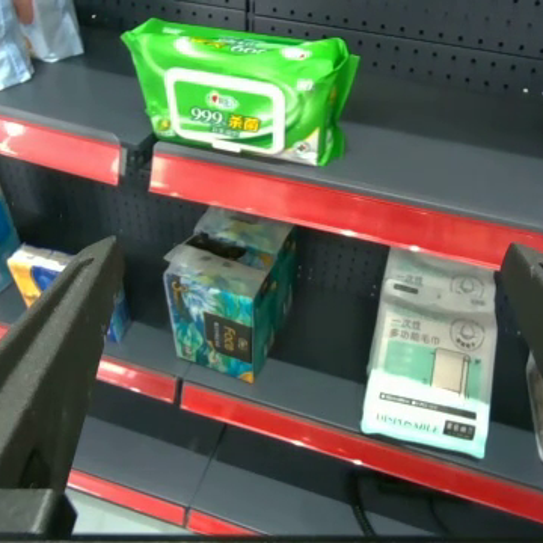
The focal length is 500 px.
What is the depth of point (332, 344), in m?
0.804
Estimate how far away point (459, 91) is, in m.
0.632
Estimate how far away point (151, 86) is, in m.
0.452
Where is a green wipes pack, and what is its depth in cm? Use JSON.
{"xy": [239, 88], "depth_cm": 42.4}
